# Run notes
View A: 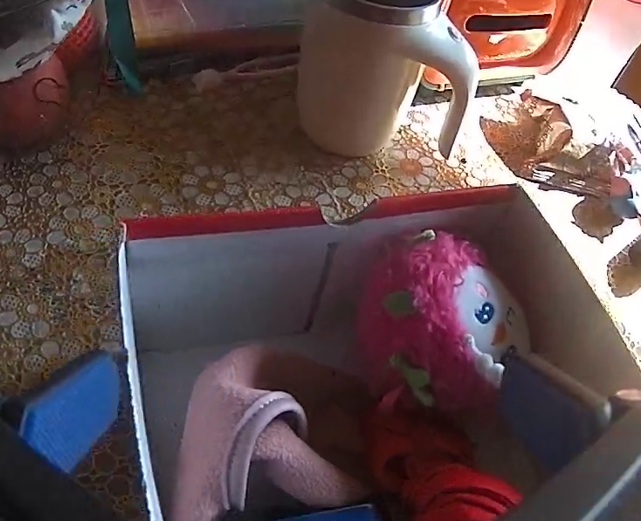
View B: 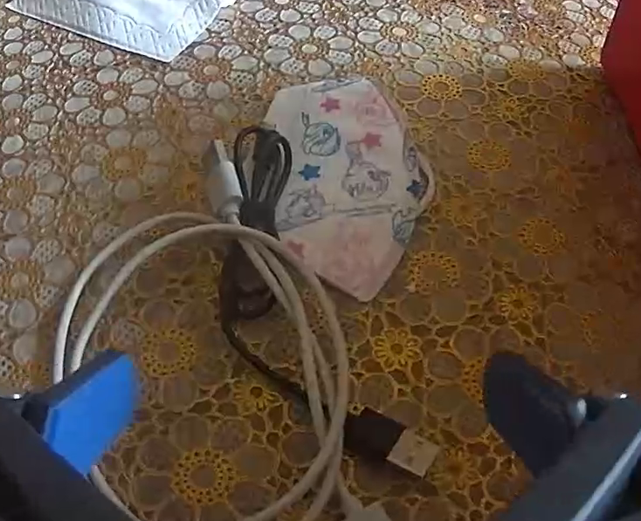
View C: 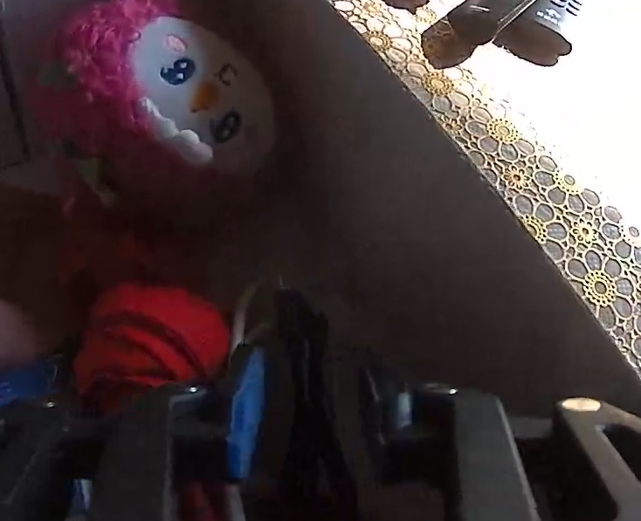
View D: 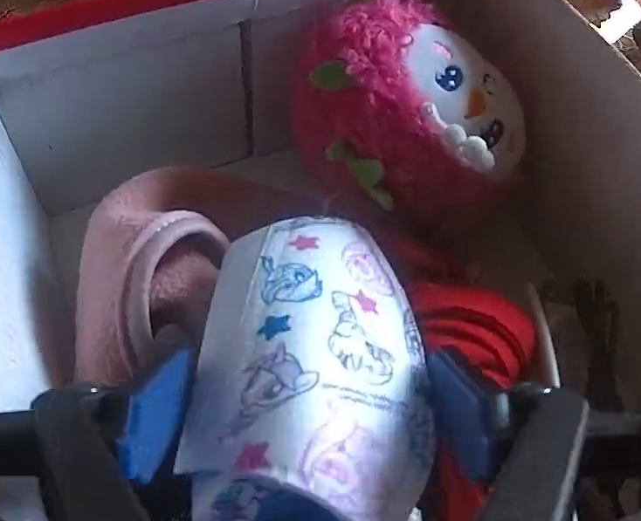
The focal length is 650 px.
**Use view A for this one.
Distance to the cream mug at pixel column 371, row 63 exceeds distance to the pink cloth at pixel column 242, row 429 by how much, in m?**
0.161

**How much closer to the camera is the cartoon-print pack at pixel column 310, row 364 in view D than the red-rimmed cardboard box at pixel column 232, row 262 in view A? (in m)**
0.175

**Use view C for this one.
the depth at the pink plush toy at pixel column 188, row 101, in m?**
0.208

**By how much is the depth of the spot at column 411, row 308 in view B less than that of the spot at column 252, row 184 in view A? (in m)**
0.230

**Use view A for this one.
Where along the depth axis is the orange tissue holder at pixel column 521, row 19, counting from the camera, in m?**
0.526

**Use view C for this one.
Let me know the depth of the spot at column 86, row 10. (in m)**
0.208

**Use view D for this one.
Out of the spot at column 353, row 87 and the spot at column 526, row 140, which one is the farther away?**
spot at column 526, row 140

